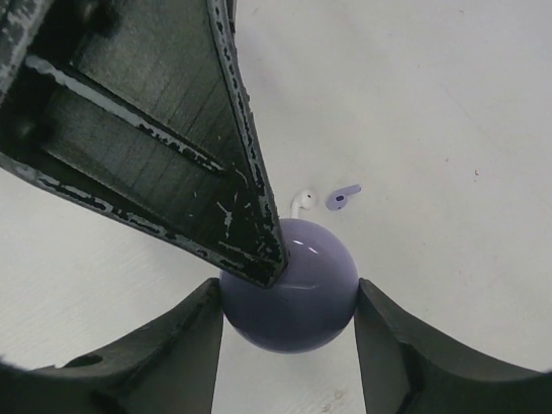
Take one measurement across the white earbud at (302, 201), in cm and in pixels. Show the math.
Real size ≈ 2.2 cm
Endpoints: (291, 209), (315, 193)
Apparent size = √((315 − 291)² + (209 − 193)²) = 29 px
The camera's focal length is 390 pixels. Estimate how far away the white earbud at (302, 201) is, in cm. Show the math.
Distance = focal length × real size ÷ apparent size = 390 × 2.2 ÷ 29 = 29.6 cm
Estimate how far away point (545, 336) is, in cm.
30.5
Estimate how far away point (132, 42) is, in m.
0.092
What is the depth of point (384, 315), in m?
0.107
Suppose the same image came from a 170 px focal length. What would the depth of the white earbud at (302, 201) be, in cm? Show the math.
Distance = focal length × real size ÷ apparent size = 170 × 2.2 ÷ 29 = 12.9 cm
